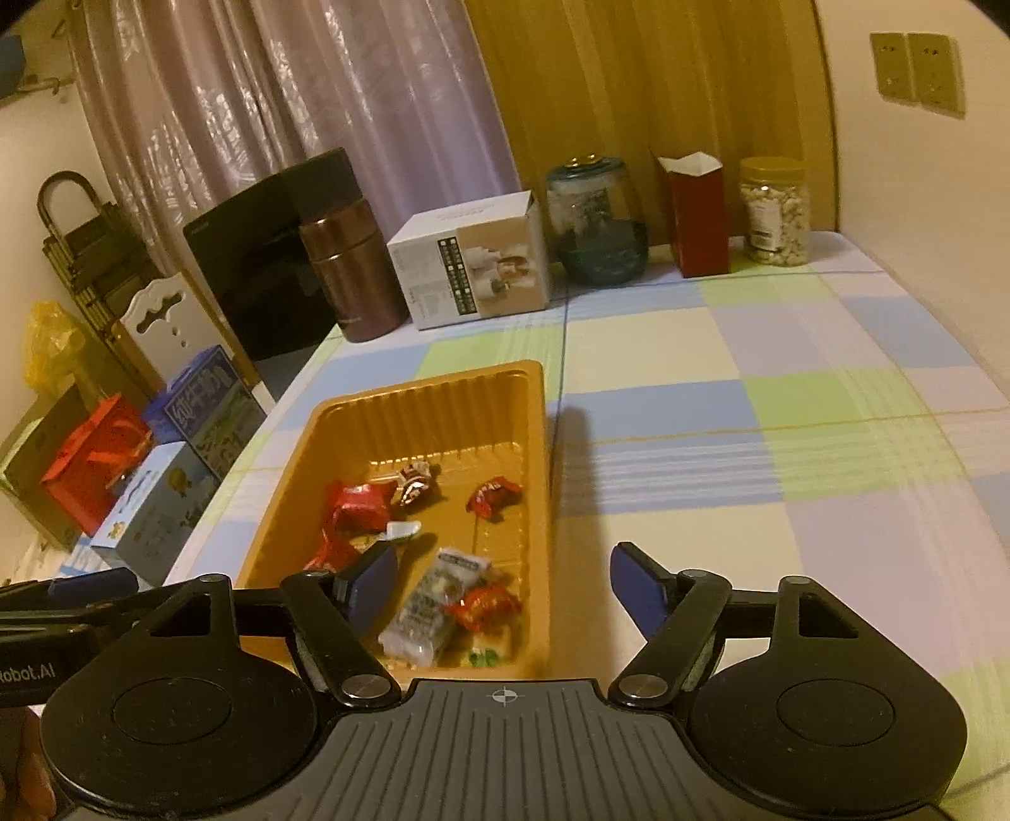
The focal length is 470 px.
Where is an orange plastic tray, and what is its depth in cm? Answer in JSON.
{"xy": [475, 423], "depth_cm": 41.0}
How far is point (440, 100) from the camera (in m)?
1.189
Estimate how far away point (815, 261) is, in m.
0.511
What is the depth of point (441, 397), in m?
0.403
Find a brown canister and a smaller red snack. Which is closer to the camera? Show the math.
Brown canister: at (345, 246), depth ~ 58.1 cm
Smaller red snack: at (499, 491), depth ~ 35.1 cm
Depths: 35.1 < 58.1
Answer: smaller red snack
